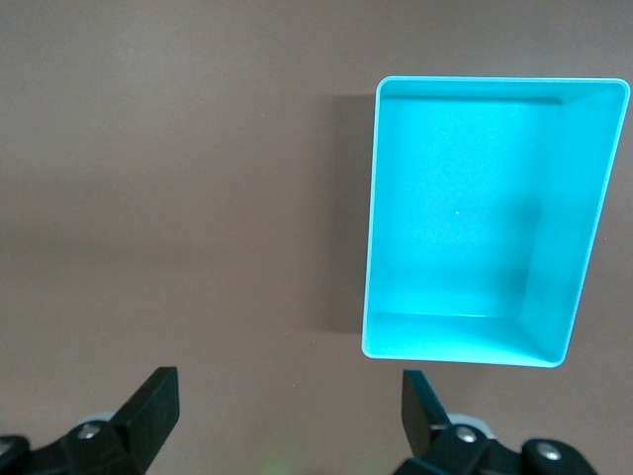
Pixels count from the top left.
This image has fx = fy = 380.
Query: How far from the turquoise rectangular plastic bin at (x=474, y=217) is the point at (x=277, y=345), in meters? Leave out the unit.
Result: 0.342
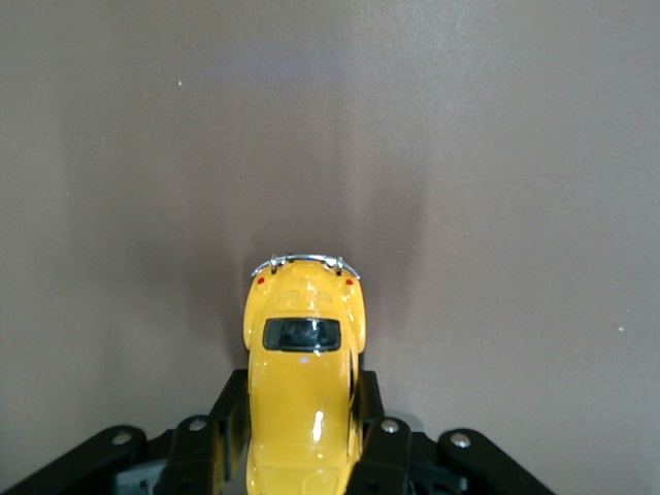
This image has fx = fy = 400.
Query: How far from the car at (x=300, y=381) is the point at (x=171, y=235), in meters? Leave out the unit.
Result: 0.078
